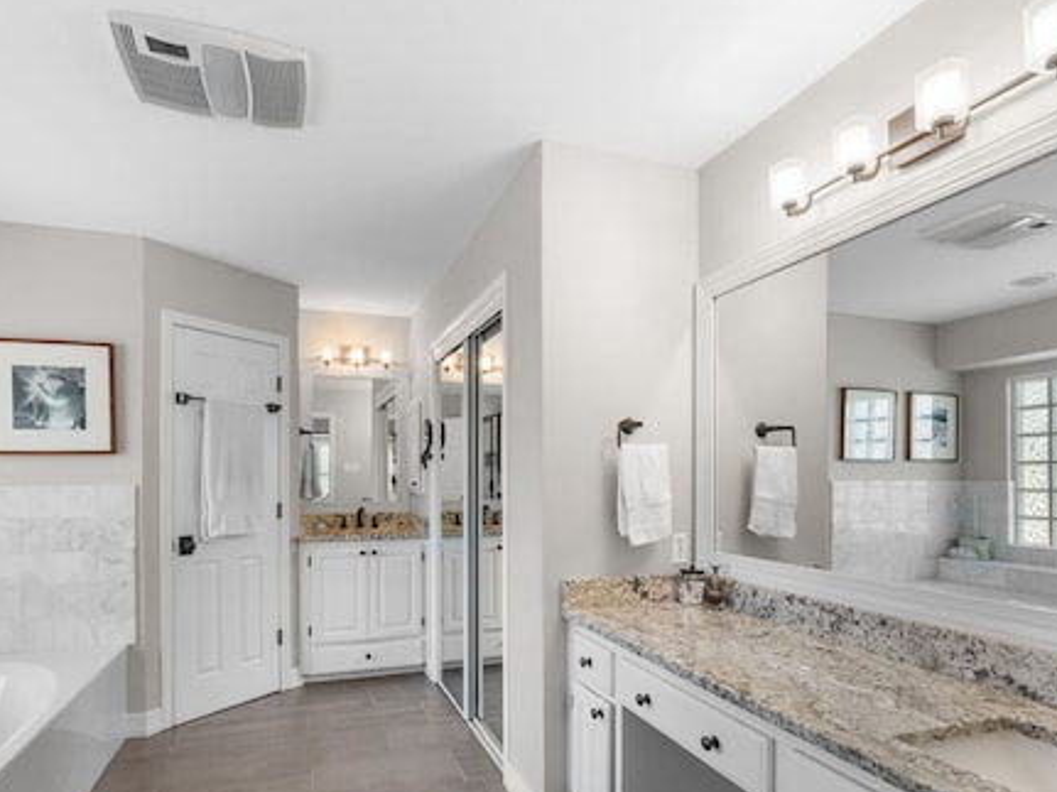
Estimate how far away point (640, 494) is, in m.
2.152
